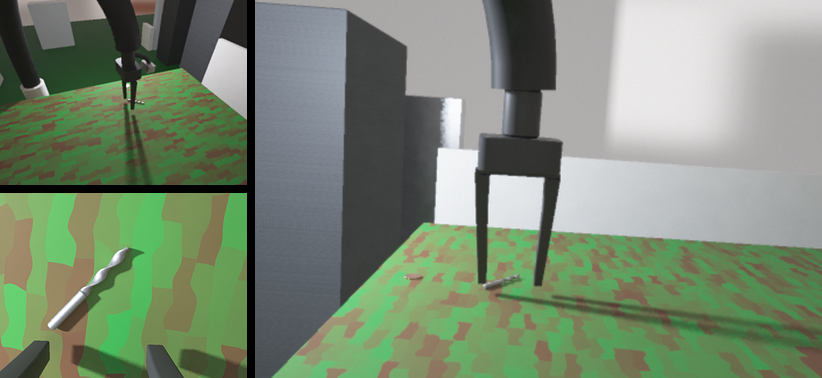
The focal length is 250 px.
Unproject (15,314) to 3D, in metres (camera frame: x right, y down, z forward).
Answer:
(-0.064, 0.017, 0.147)

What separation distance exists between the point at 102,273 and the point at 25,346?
0.215 feet

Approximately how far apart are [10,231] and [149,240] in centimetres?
7.8

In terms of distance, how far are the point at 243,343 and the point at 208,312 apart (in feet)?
0.09

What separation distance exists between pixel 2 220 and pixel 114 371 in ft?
0.36

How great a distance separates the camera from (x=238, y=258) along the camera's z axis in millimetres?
145

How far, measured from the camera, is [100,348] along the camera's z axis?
0.496ft

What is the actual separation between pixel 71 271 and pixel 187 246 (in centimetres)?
6.7

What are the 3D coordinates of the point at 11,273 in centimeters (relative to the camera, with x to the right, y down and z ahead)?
(-6.5, -0.7, 14.4)

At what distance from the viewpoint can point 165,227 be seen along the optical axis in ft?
0.47

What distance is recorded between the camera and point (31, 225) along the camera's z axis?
0.460 feet

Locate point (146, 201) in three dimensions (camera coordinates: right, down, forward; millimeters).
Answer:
(13, -46, 140)

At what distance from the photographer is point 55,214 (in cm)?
14.0

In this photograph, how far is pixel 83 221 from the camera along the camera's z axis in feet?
0.46

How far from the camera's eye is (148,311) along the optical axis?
0.15 meters

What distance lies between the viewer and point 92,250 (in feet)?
0.47

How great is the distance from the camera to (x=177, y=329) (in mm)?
150

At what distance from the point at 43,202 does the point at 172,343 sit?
0.358 ft
